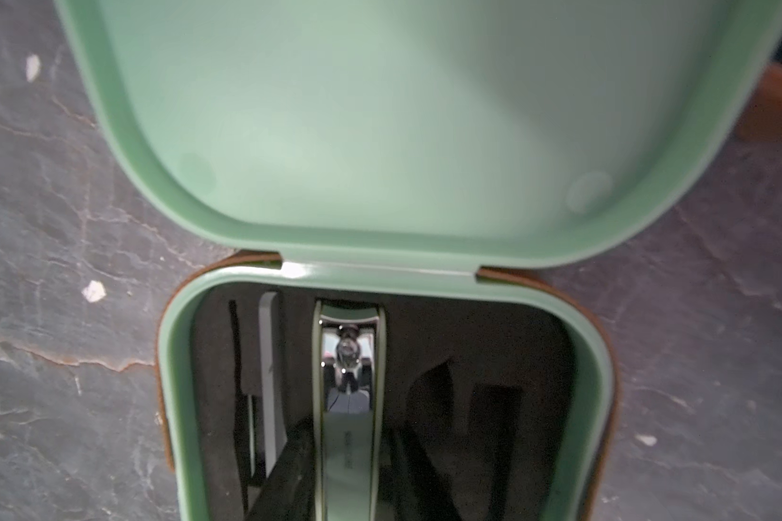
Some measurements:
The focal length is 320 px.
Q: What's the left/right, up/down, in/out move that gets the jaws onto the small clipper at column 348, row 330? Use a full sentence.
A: Using the gripper's own axes, the move from the fingertips to the small clipper is 0.002 m left, 0.038 m up and 0.003 m forward.
